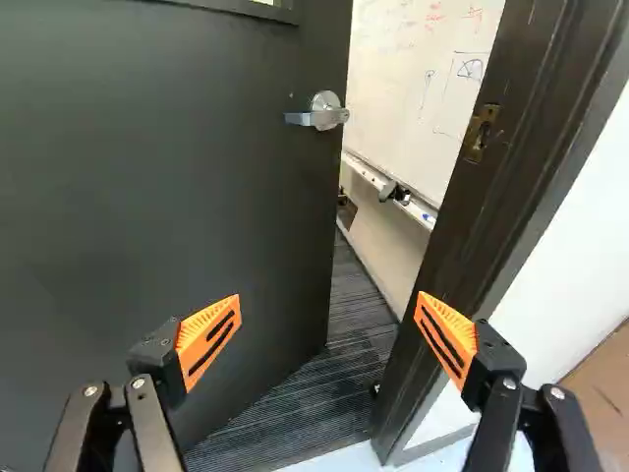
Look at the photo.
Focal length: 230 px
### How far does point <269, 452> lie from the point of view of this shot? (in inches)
31.3in

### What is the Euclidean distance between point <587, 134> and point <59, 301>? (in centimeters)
81.0cm

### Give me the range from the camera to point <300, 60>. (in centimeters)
47.6cm

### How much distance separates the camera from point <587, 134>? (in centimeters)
23.6cm

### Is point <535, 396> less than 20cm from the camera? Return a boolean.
True

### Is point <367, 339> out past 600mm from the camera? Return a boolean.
True

